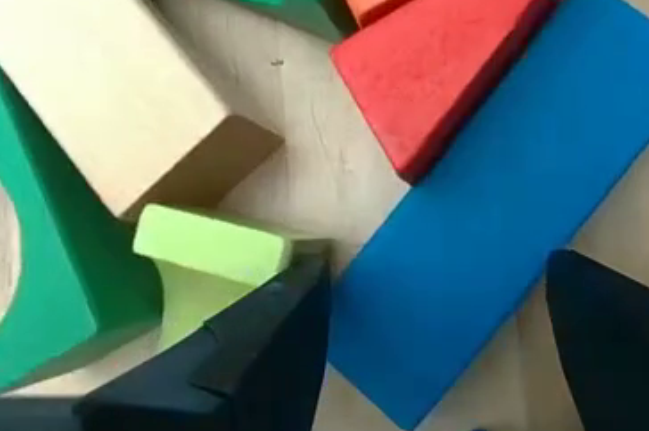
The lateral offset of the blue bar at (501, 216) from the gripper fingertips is 0.011 m to the right.
